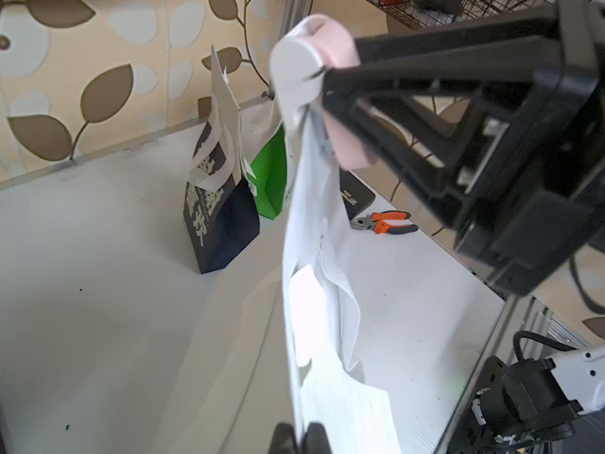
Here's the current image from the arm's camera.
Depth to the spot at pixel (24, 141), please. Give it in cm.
52.4 centimeters.
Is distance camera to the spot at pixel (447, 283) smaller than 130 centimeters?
Yep.
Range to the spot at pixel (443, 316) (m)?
0.593 meters.
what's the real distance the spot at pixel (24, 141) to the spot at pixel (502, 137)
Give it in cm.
64.9 centimeters.
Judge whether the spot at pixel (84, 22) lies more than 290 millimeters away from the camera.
Yep.
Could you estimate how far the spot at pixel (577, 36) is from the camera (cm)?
12.5 centimeters.
